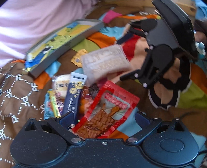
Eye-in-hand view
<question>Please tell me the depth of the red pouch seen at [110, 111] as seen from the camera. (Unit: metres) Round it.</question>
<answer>Estimated at 0.18 metres.</answer>
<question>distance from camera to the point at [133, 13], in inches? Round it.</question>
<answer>Roughly 15 inches.</answer>
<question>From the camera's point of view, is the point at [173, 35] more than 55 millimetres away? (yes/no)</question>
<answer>Yes</answer>
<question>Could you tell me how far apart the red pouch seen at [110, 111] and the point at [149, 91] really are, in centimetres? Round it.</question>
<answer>Estimated: 10 centimetres.</answer>
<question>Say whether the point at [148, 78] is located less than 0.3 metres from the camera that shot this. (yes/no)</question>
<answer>Yes</answer>
